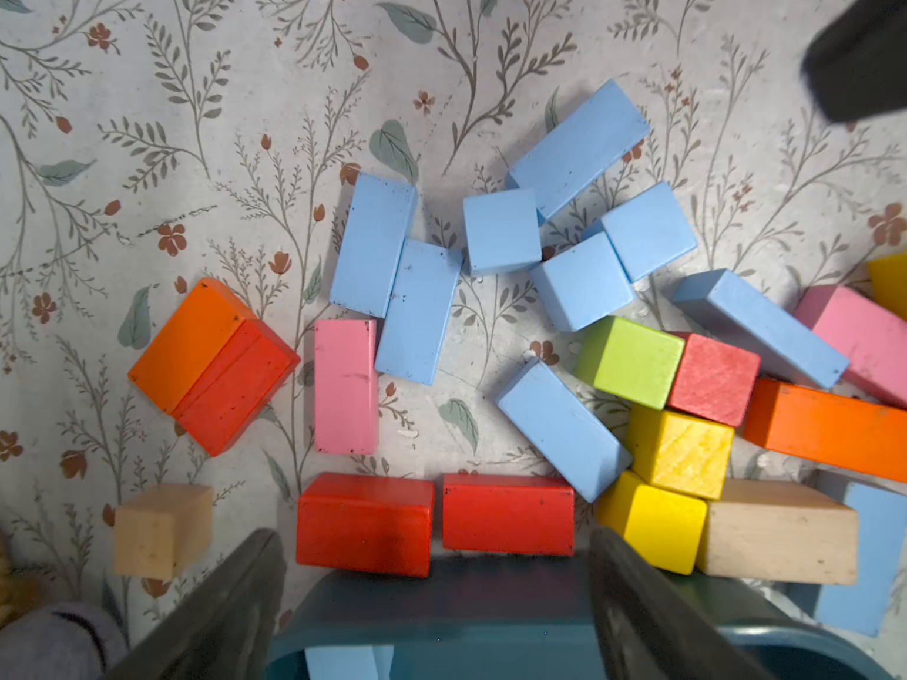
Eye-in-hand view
> For the tan cube at x=163, y=524, what's the left/right correction for the gripper?
Left by 4.8 inches.
> Along the gripper's pointing direction, how far is the fingertip plane from the tan cube at x=163, y=524?
2.1 inches.
> If I wanted my jaws lined up with the red cube at x=715, y=375, how far would I slide sideways?
Right by 4.4 inches.
> Looking down the gripper's axis, how far ahead of the tips is the red cube at x=715, y=375?
2.9 inches.
